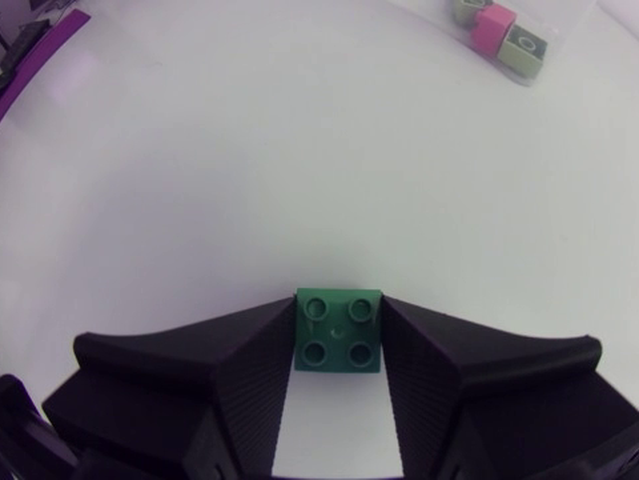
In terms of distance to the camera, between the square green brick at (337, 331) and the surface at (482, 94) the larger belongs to the surface at (482, 94).
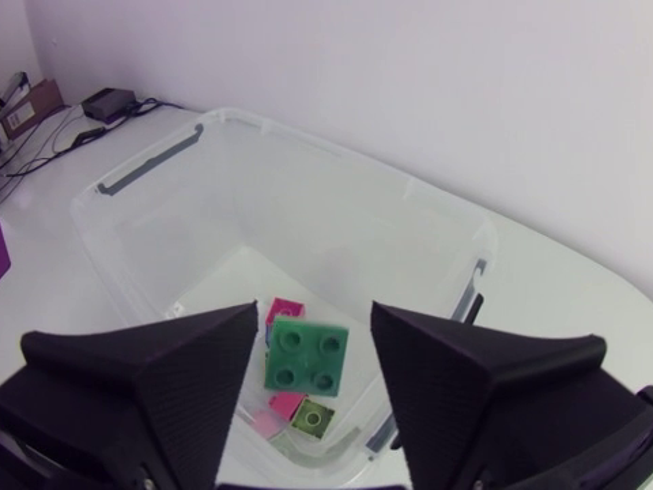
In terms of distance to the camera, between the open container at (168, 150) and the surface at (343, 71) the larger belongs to the surface at (343, 71).
